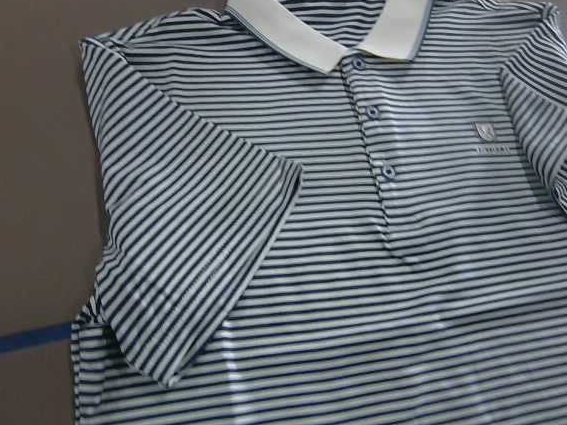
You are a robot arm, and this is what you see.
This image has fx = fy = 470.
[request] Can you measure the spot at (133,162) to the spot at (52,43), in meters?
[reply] 0.12 meters.
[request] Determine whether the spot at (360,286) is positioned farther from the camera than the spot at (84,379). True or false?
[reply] True.
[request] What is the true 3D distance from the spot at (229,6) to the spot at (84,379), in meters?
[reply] 0.28 meters.
